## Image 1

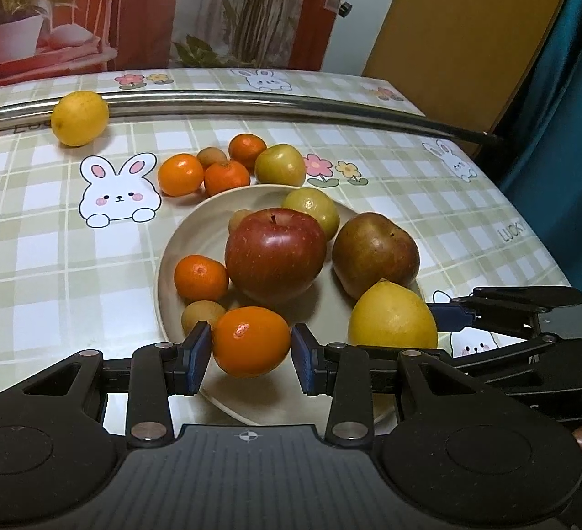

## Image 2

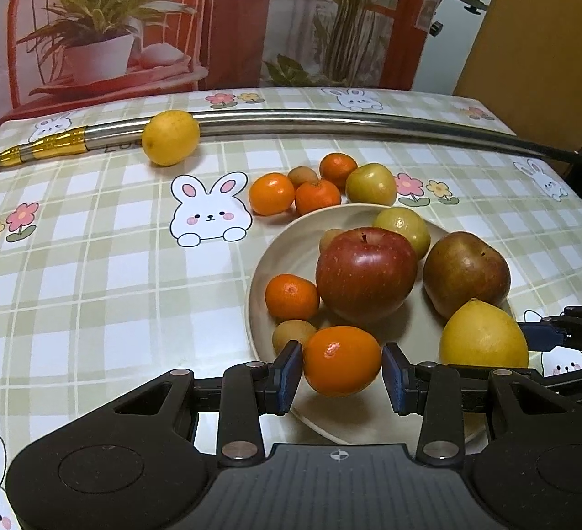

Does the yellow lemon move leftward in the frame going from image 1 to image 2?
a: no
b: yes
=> a
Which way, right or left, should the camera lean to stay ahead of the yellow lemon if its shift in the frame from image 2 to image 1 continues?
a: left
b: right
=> a
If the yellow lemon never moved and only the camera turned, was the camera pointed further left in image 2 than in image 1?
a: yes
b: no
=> a
